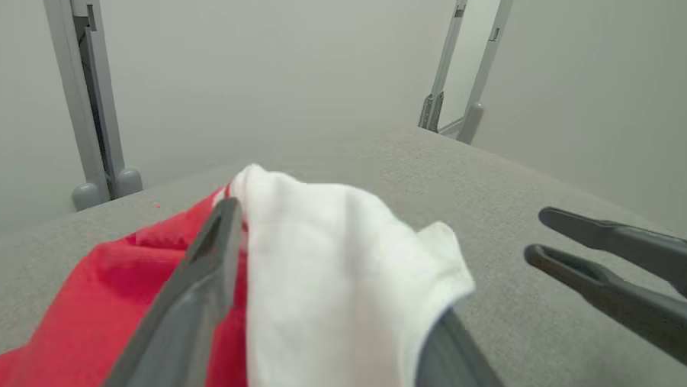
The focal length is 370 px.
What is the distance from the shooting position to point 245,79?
0.70 meters

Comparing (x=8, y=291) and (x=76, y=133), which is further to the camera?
(x=76, y=133)

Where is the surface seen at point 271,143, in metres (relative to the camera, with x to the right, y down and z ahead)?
(-0.162, -0.111, 0.819)

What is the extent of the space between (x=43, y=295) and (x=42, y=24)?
395 mm

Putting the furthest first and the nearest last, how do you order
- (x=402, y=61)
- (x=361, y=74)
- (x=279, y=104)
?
(x=402, y=61) → (x=361, y=74) → (x=279, y=104)

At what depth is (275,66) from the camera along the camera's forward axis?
2.418 ft

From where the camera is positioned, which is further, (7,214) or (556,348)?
(7,214)

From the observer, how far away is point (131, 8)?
50.3cm

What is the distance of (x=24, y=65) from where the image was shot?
0.43 m

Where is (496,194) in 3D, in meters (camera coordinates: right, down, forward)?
(0.201, 0.001, 0.512)

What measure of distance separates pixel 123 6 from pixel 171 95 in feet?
0.50

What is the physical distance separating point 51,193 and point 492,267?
610 millimetres

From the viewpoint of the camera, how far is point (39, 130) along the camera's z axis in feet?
1.56

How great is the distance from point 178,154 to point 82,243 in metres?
0.42

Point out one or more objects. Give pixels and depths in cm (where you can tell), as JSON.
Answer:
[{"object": "garment", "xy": [338, 317]}, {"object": "posts", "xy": [78, 42], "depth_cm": 47.7}]

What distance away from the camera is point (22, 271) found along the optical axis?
9.70 inches

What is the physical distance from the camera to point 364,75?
947 millimetres

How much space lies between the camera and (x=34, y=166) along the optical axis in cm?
49.0
